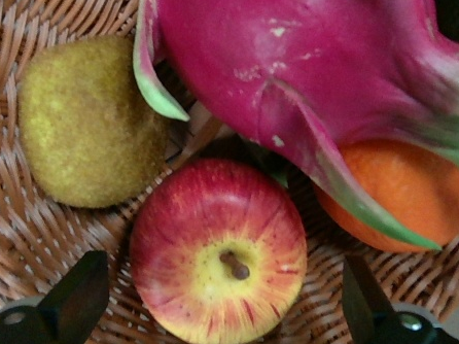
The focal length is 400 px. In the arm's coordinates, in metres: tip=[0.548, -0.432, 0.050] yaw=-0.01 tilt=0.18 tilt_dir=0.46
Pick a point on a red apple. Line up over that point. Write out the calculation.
Red apple: at (219, 251)
Spot straight below the gripper: (226, 277)
Offset right in the picture ≈ -0.004 m
Offset up in the picture ≈ 0.017 m
Picture right, in the arm's axes = (cos(yaw), sin(yaw)) = (cos(-0.01), sin(-0.01)) = (1.000, -0.010)
Picture up, in the arm's axes = (-sin(yaw), cos(yaw)) = (0.010, 1.000)
Move = offset right × picture right + offset up × picture up = -0.004 × (1.000, -0.010) + 0.017 × (0.010, 1.000) = (-0.004, 0.017) m
New position = tip + move = (0.548, -0.432) + (-0.004, 0.017) = (0.544, -0.415) m
Distance to move = √((-0.004)² + 0.017²) = 0.017 m
Already lined up (within 0.02 m)? 0.017 < 0.02, so yes
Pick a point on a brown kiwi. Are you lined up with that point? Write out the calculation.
Brown kiwi: at (89, 124)
Spot straight below the gripper: (226, 277)
Offset right in the picture ≈ -0.050 m
Offset up in the picture ≈ 0.065 m
Picture right, in the arm's axes = (cos(yaw), sin(yaw)) = (cos(-0.01), sin(-0.01)) = (1.000, -0.010)
Picture up, in the arm's axes = (-sin(yaw), cos(yaw)) = (0.010, 1.000)
Move = offset right × picture right + offset up × picture up = -0.050 × (1.000, -0.010) + 0.065 × (0.010, 1.000) = (-0.049, 0.066) m
New position = tip + move = (0.548, -0.432) + (-0.049, 0.066) = (0.499, -0.366) m
Distance to move = √((-0.049)² + 0.066²) = 0.082 m
Lined up (within 0.02 m)? 0.082 ≥ 0.02, so no
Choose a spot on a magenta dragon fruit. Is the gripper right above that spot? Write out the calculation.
Magenta dragon fruit: at (299, 30)
Spot straight below the gripper: (226, 277)
Offset right in the picture ≈ 0.017 m
Offset up in the picture ≈ 0.089 m
Picture right, in the arm's axes = (cos(yaw), sin(yaw)) = (cos(-0.01), sin(-0.01)) = (1.000, -0.010)
Picture up, in the arm's axes = (-sin(yaw), cos(yaw)) = (0.010, 1.000)
Move = offset right × picture right + offset up × picture up = 0.017 × (1.000, -0.010) + 0.089 × (0.010, 1.000) = (0.018, 0.089) m
New position = tip + move = (0.548, -0.432) + (0.018, 0.089) = (0.566, -0.343) m
Distance to move = √(0.018² + 0.089²) = 0.091 m
Lined up (within 0.02 m)? 0.091 ≥ 0.02, so no
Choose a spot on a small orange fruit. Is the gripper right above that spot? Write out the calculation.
Small orange fruit: at (402, 196)
Spot straight below the gripper: (226, 277)
Offset right in the picture ≈ 0.064 m
Offset up in the picture ≈ 0.036 m
Picture right, in the arm's axes = (cos(yaw), sin(yaw)) = (cos(-0.01), sin(-0.01)) = (1.000, -0.010)
Picture up, in the arm's axes = (-sin(yaw), cos(yaw)) = (0.010, 1.000)
Move = offset right × picture right + offset up × picture up = 0.064 × (1.000, -0.010) + 0.036 × (0.010, 1.000) = (0.064, 0.035) m
New position = tip + move = (0.548, -0.432) + (0.064, 0.035) = (0.612, -0.397) m
Distance to move = √(0.064² + 0.035²) = 0.073 m
Lined up (within 0.02 m)? 0.073 ≥ 0.02, so no
